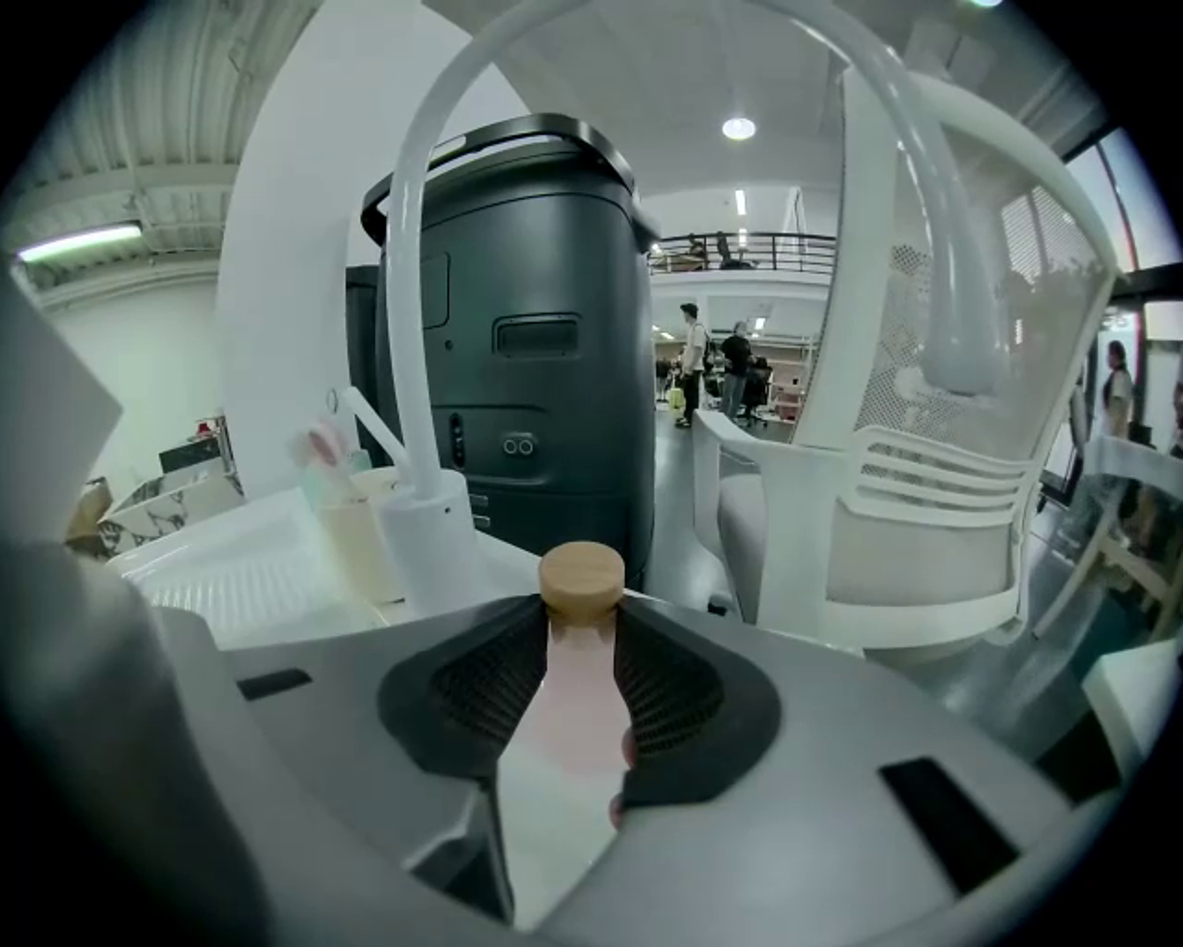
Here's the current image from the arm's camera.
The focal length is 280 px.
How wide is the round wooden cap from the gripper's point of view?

About 1.2 inches.

